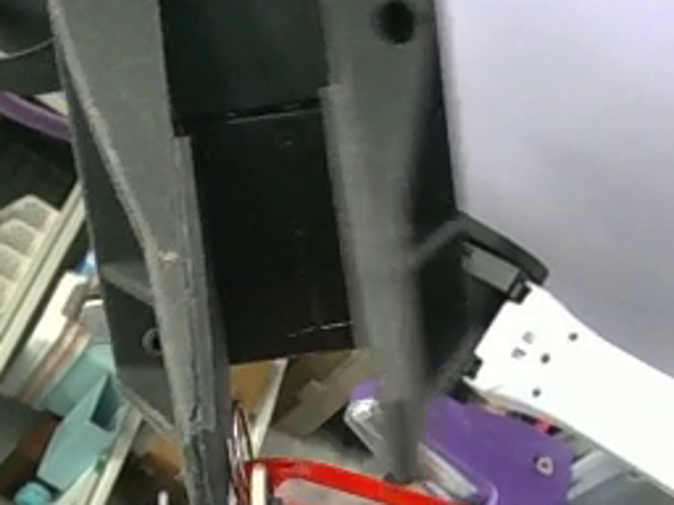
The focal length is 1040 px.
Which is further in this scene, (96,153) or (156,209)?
(96,153)

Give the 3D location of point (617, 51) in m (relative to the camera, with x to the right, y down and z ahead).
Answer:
(0.169, -0.119, 0.649)

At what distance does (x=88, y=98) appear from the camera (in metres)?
0.172

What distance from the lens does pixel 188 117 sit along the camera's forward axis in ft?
0.652

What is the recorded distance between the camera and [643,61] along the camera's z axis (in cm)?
64.9

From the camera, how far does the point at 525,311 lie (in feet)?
1.661

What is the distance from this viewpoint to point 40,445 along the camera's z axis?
7.709 feet

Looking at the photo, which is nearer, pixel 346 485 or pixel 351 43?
pixel 346 485

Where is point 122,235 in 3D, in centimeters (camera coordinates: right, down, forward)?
(-4.0, -0.3, 19.5)

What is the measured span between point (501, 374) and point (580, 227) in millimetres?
274

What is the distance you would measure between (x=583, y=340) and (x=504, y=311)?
40 millimetres

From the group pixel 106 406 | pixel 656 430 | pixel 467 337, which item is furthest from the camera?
pixel 106 406

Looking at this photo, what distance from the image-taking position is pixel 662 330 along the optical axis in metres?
0.796

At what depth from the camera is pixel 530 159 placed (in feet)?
2.346

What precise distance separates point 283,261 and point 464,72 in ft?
1.618

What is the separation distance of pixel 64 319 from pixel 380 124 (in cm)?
222.4

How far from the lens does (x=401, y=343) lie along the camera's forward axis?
14.8 cm

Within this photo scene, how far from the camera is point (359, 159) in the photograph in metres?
0.166

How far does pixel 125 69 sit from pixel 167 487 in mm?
2202

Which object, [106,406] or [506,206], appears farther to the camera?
[106,406]

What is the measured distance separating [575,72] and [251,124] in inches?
19.61

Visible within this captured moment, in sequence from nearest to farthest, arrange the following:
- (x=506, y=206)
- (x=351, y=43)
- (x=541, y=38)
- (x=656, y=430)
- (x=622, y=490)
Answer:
(x=351, y=43) < (x=656, y=430) < (x=541, y=38) < (x=506, y=206) < (x=622, y=490)

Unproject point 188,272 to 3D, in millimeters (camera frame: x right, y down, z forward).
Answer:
(-23, 3, 157)
